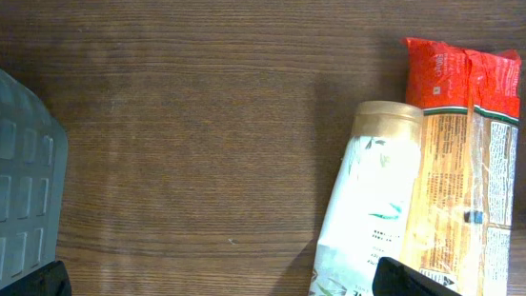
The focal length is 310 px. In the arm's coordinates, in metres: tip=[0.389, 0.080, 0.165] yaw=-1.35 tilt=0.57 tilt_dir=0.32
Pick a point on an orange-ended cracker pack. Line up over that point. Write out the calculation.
Orange-ended cracker pack: at (463, 80)
Where the gripper would land: (235, 228)
Gap right in the picture ≈ 0.171 m
Gap up in the picture ≈ 0.114 m
Picture right, in the arm's axes = (cos(yaw), sin(yaw)) = (cos(-1.35), sin(-1.35)) = (0.219, -0.976)
Picture up, in the arm's axes = (-sin(yaw), cos(yaw)) = (0.976, 0.219)
Move = gap right × picture right + gap up × picture up = 0.171 × (0.219, -0.976) + 0.114 × (0.976, 0.219) = (0.149, -0.142) m
Target = tip + move = (0.389, 0.080) + (0.149, -0.142) = (0.538, -0.062) m
Length of the move = √(0.149² + (-0.142)²) = 0.206 m
Already lined up (within 0.02 m)? 0.206 ≥ 0.02, so no
